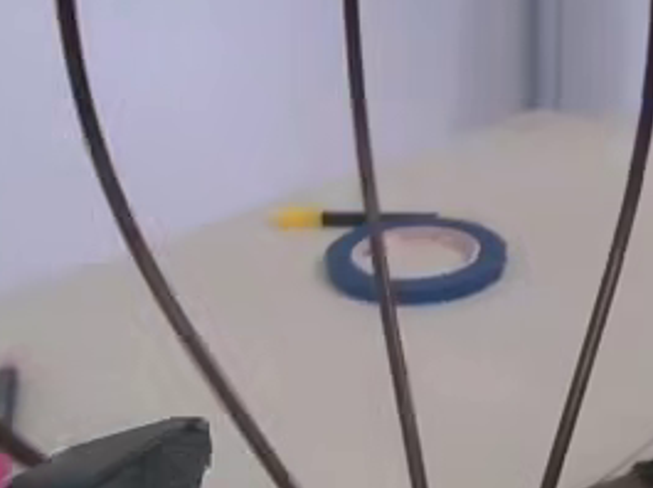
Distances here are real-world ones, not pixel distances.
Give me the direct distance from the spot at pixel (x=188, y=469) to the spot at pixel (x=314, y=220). I'd say 60.4 cm.
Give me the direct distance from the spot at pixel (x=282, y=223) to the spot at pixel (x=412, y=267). I'd say 12.0 cm.
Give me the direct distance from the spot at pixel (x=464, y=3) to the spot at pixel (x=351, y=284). I'd say 43.6 cm.
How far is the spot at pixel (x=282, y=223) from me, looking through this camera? Estimated at 70.4 cm.
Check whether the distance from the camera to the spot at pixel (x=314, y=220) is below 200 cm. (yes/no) yes
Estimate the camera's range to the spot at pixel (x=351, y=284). About 59.7 cm.
